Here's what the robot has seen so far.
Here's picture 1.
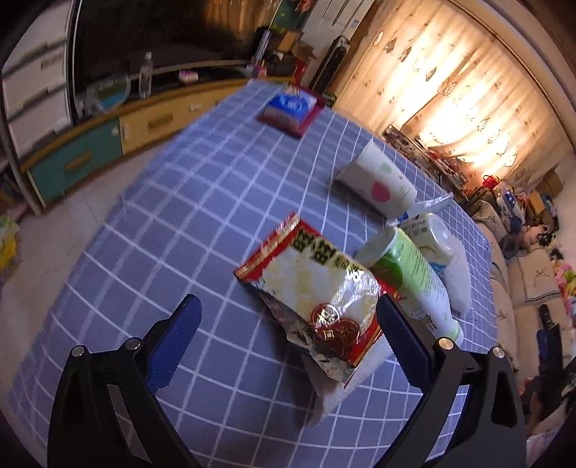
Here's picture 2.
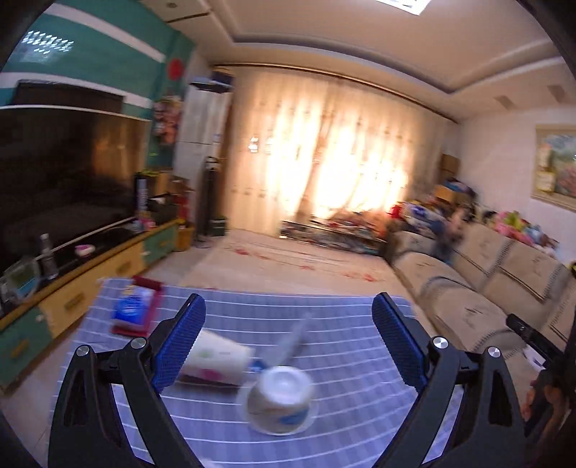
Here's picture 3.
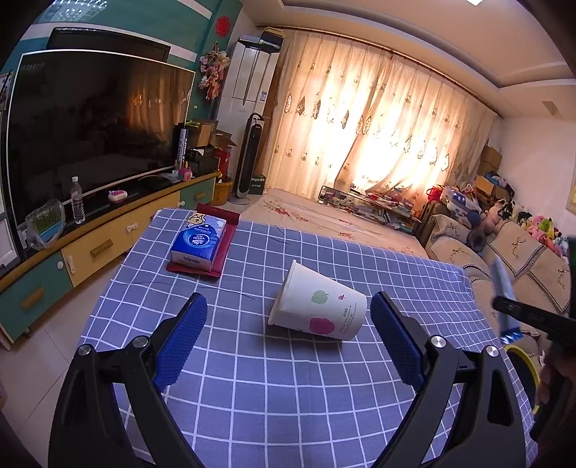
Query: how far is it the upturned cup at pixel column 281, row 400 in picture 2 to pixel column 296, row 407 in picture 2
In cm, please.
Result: Roughly 2.0 cm.
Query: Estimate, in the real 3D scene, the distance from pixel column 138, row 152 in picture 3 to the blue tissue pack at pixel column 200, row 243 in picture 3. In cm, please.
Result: Roughly 149.1 cm.
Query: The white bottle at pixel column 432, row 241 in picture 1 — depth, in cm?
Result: Roughly 18.3 cm.
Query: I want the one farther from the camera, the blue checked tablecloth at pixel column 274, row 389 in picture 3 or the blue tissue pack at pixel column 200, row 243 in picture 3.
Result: The blue tissue pack.
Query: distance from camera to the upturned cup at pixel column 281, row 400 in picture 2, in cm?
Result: Roughly 18.5 cm.
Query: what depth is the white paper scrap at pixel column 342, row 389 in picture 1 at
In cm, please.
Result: Roughly 10.8 cm.
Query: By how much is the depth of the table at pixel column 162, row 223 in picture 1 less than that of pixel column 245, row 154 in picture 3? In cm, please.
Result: 200.7 cm.
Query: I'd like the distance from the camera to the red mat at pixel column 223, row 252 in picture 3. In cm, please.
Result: Roughly 28.3 cm.
